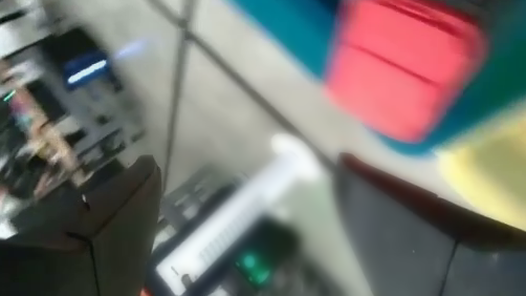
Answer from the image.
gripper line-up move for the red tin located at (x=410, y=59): Right 2.8 inches, up 1.1 inches.
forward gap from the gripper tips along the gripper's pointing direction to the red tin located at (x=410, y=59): 1.6 inches.
